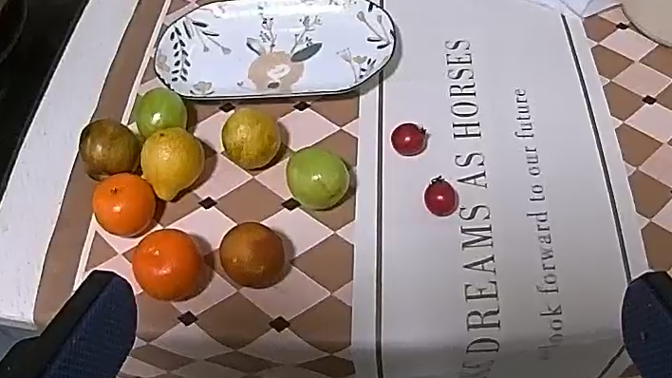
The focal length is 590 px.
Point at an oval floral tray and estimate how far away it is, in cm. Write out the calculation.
Position in the image: (306, 43)
Opposite edges: (155, 51), (395, 42)
Size in the image = sqrt((395 - 155)^2 + (51 - 42)^2) = 240 px
Real size ≈ 28.0 cm
Distance = focal length * real size / size in the image = 590 * 28.0 / 240 = 68.8 cm
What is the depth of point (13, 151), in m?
0.59
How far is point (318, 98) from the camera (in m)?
0.62
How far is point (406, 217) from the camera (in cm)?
53.1
